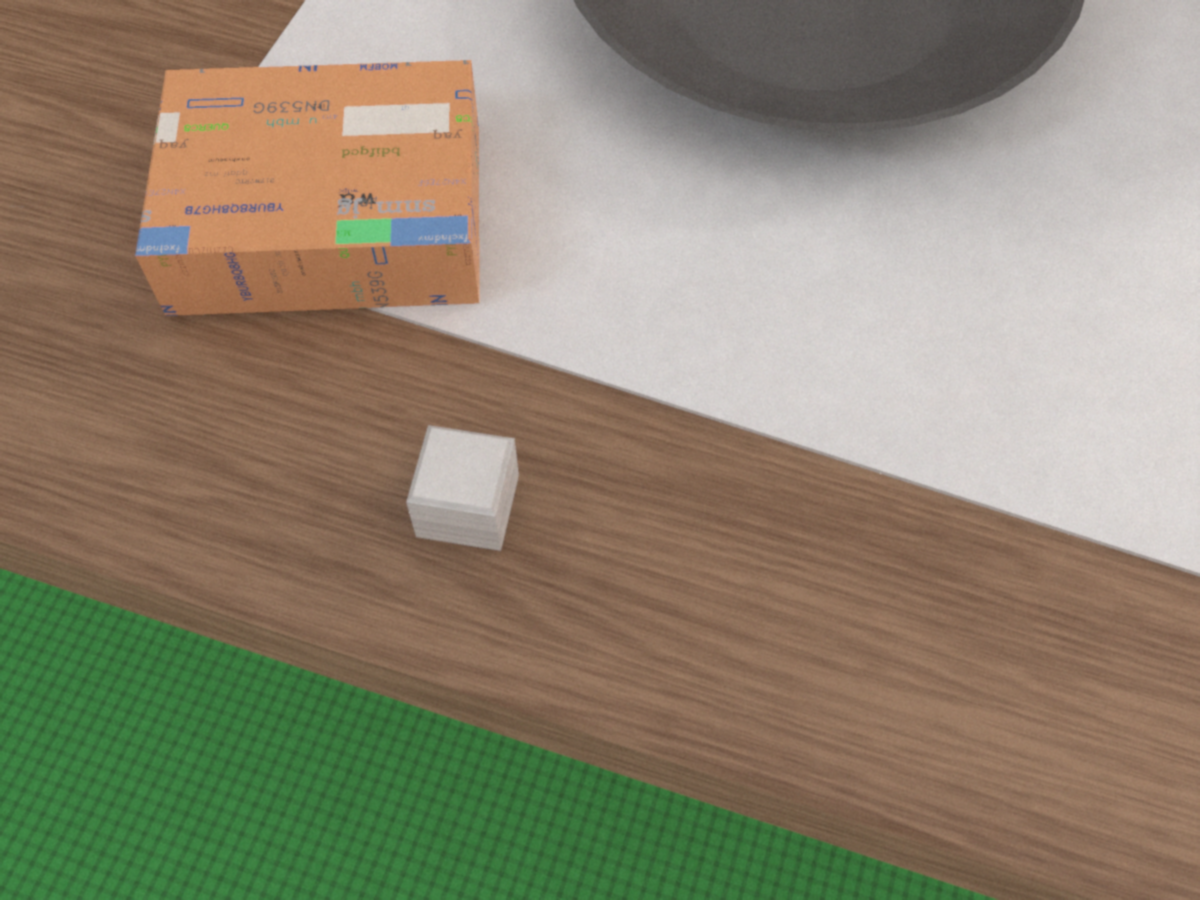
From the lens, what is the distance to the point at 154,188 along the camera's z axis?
1.103 feet

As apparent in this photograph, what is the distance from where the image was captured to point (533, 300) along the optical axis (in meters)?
0.35

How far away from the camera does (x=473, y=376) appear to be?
0.34m

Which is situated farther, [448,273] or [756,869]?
[756,869]

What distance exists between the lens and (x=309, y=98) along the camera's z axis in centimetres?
35.2

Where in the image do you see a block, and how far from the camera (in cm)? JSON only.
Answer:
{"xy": [463, 487], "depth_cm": 30.1}

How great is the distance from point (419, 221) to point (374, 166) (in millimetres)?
23

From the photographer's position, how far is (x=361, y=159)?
1.120ft

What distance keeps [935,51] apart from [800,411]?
0.450 ft

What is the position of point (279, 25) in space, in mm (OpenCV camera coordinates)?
(-102, -136, 408)

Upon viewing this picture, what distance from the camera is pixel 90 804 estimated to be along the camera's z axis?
1105 mm

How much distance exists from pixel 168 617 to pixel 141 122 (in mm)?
156

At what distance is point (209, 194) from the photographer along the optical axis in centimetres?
33.5

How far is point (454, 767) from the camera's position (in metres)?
1.12

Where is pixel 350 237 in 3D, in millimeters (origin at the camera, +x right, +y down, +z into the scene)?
(-64, -55, 328)

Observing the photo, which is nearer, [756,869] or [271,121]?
[271,121]

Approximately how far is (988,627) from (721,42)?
199 mm

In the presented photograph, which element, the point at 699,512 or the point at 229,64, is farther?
the point at 229,64
